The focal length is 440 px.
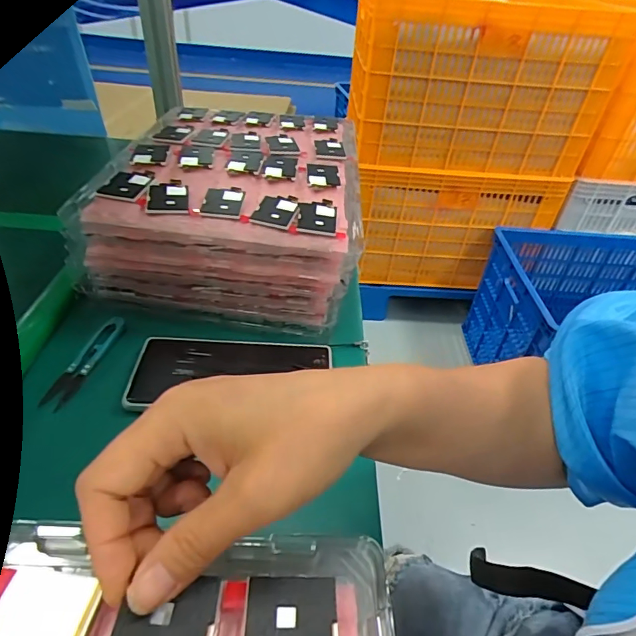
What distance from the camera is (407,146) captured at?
117.4 centimetres

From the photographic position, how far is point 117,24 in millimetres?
2030

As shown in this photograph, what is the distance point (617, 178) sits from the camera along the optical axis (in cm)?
124.6

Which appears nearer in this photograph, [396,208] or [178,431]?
[178,431]

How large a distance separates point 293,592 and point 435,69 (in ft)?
3.855

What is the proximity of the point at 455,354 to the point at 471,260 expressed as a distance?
32.9 cm

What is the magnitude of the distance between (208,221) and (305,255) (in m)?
0.089

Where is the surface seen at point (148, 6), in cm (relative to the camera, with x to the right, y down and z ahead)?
(-25.0, -45.8, 64.4)

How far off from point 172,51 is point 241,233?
527 millimetres

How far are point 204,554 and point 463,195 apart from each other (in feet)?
4.158

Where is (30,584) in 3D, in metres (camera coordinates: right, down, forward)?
(-0.109, 0.101, 0.166)

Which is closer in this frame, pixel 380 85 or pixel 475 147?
pixel 380 85

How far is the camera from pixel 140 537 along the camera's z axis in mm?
173

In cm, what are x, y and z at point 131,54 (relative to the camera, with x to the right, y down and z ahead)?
(-98.0, -138.0, 229.4)

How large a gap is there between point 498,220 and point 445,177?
0.226 meters

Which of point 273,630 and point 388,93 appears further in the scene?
point 388,93

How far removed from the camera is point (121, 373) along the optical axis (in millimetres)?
372

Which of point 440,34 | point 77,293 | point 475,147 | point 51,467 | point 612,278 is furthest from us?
point 612,278

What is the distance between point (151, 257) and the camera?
389 millimetres

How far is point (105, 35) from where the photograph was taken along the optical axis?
214.4 cm

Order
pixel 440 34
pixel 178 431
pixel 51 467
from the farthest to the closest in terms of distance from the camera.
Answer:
pixel 440 34
pixel 51 467
pixel 178 431

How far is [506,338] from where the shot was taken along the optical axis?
1.207 metres

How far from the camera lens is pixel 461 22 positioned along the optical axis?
1044mm
